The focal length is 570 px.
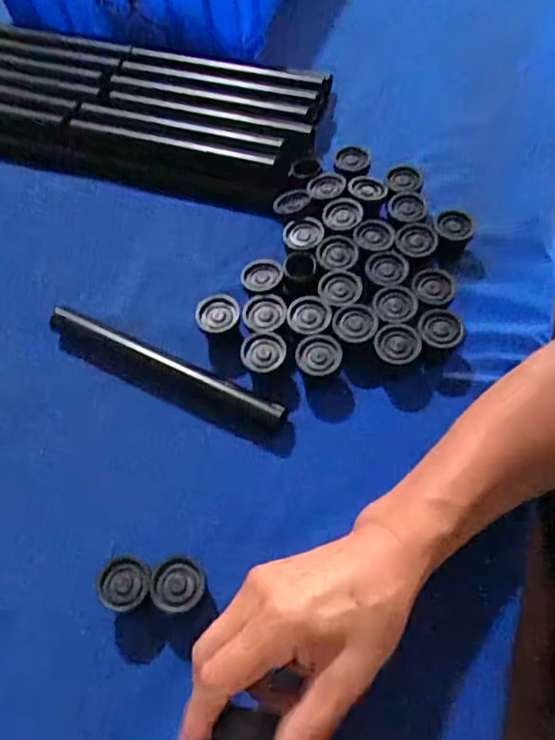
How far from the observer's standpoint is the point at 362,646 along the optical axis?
29.6cm

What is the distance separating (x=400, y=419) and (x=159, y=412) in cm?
19.3

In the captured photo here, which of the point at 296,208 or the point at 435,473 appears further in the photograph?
the point at 296,208

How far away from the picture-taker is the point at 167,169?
1.913ft

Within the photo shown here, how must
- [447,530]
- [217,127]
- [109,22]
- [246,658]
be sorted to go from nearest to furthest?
[246,658], [447,530], [217,127], [109,22]

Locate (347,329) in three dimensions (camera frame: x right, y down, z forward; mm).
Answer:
(55, -32, 457)

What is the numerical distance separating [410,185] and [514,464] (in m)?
0.28

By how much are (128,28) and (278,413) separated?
493 millimetres

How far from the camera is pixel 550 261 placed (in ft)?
1.67

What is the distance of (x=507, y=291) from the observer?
1.633 feet

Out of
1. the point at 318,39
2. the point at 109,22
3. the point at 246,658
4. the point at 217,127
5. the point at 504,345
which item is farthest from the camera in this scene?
the point at 318,39

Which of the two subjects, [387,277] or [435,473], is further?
[387,277]

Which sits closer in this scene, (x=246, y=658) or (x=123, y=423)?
(x=246, y=658)

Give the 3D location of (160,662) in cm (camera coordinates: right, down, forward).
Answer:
(-7.7, 19.3, 37.9)

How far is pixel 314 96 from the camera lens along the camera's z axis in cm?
57.8

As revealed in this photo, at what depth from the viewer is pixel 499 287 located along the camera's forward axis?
1.640ft

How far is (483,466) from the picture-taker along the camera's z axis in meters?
0.36

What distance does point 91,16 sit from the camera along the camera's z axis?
0.64 metres

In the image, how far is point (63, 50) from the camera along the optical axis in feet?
2.08

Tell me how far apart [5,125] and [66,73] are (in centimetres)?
8.6

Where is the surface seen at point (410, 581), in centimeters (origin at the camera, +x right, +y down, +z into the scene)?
(7.4, 11.8, 32.0)

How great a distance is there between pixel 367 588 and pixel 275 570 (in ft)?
0.17

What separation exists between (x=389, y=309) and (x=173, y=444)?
204 mm
